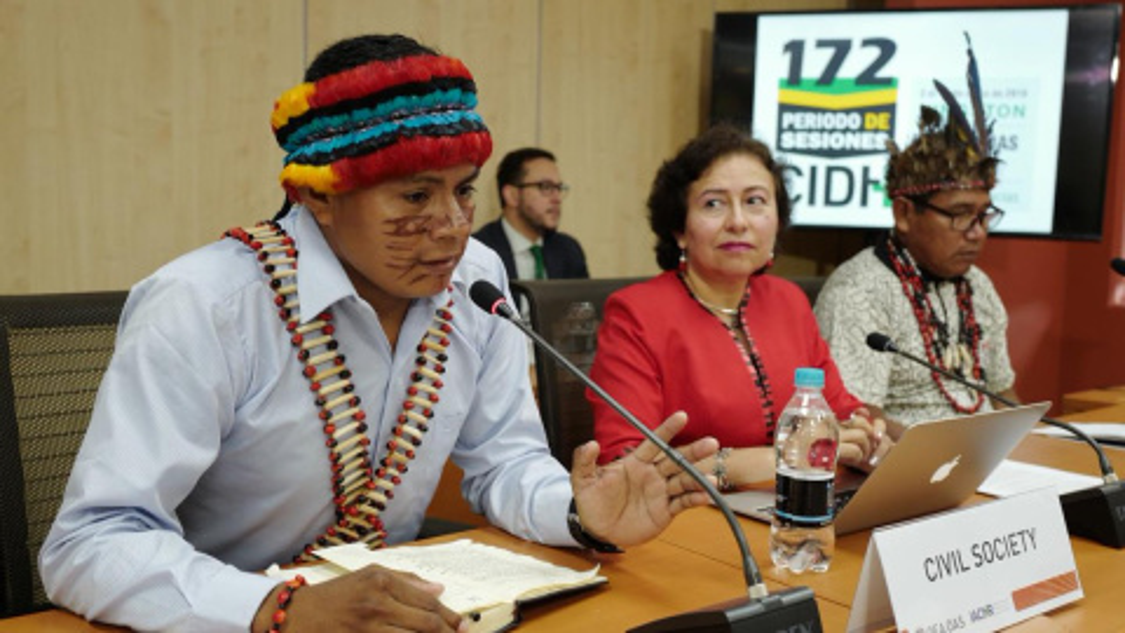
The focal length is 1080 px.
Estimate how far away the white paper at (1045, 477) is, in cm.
173.3
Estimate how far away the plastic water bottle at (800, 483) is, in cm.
130.1
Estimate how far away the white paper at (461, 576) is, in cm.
120.6
